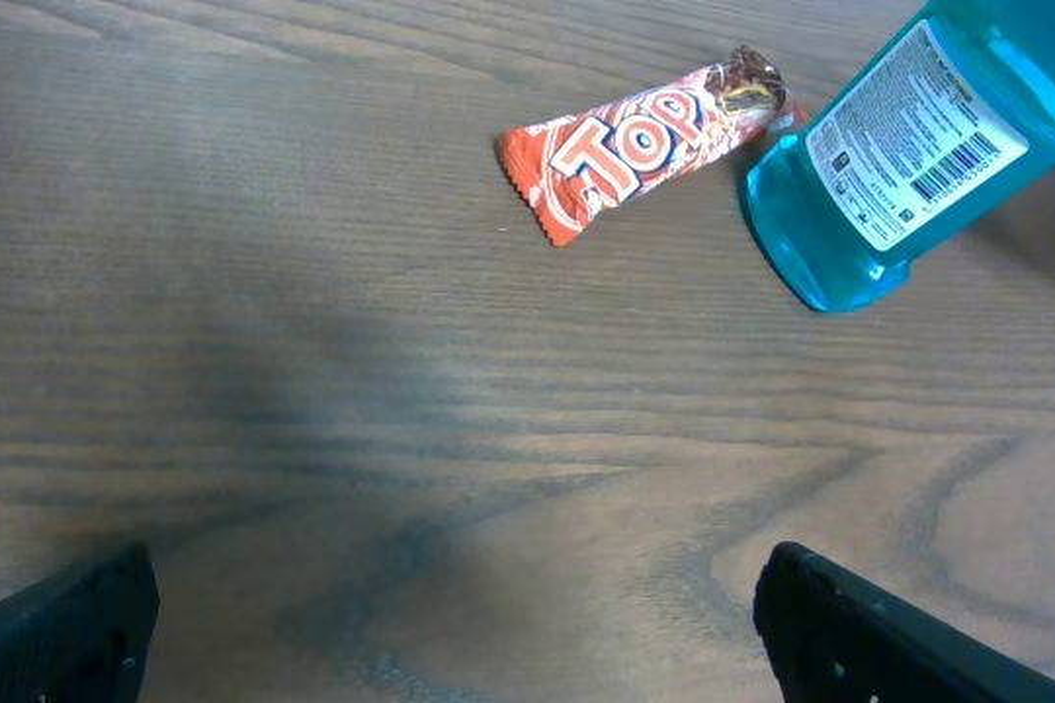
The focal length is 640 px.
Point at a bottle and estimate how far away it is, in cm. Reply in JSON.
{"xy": [944, 127], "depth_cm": 20.7}
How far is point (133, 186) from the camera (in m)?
0.213
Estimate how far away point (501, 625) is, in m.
0.181
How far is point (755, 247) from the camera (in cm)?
28.1
